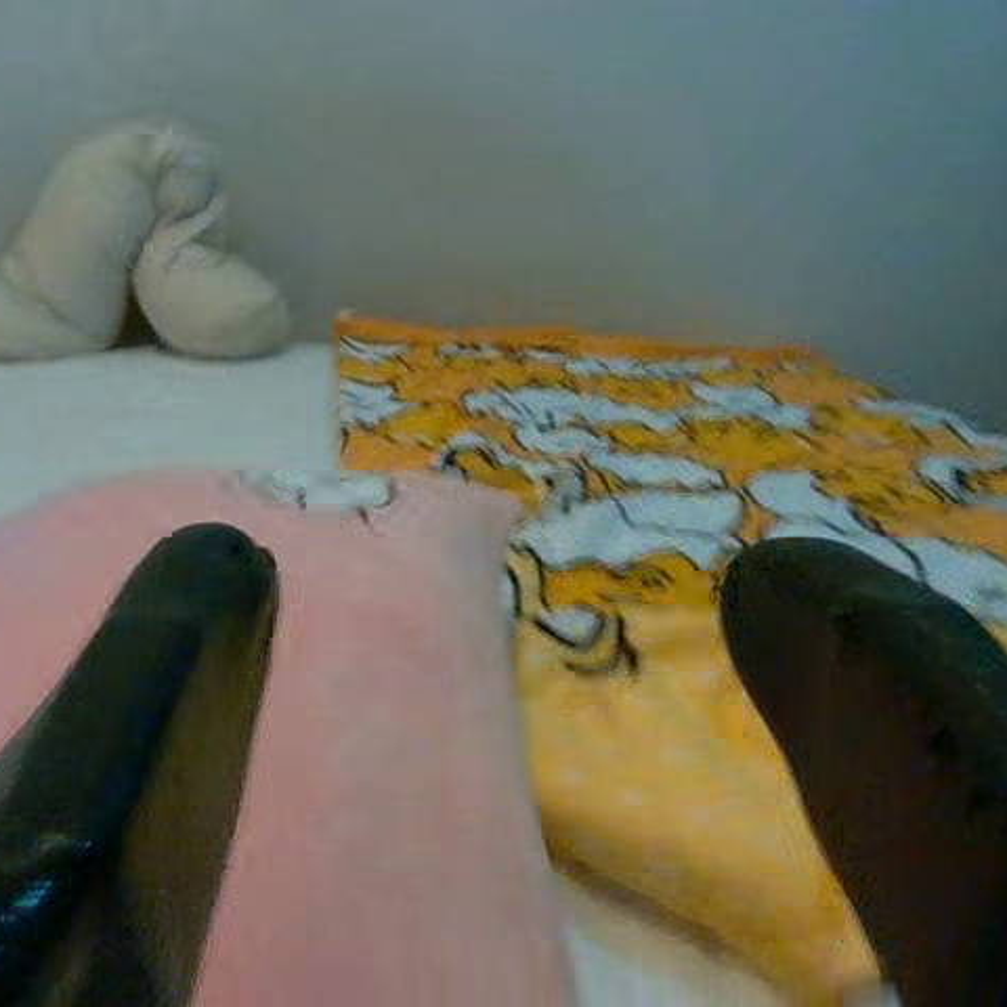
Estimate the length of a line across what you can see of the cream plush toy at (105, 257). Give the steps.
Physical size ≈ 27.5 cm
Edges: (103, 135), (107, 347)
Apparent size = sqrt((107 - 103)^2 + (347 - 135)^2) = 212 px
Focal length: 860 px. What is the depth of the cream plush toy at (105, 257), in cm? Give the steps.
Distance = focal length * physical size / apparent size = 860 * 27.5 / 212 = 111.6 cm
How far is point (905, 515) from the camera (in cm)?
71.5
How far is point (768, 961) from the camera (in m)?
0.297
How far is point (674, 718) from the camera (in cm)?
37.6
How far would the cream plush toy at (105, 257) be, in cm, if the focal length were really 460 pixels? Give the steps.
Distance = focal length * physical size / apparent size = 460 * 27.5 / 212 = 59.7 cm
